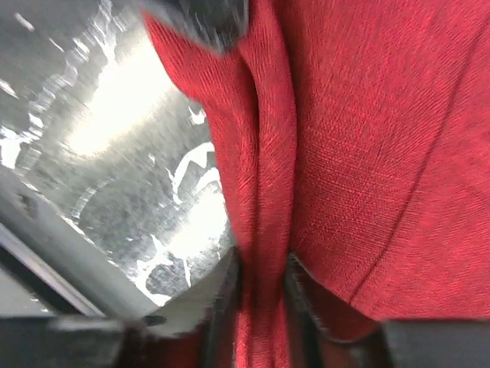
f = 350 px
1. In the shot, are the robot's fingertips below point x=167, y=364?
no
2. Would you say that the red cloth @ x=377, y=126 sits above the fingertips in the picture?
yes
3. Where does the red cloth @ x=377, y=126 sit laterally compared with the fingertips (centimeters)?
4.3 to the right
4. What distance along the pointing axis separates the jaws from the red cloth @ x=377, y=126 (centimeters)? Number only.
2.5
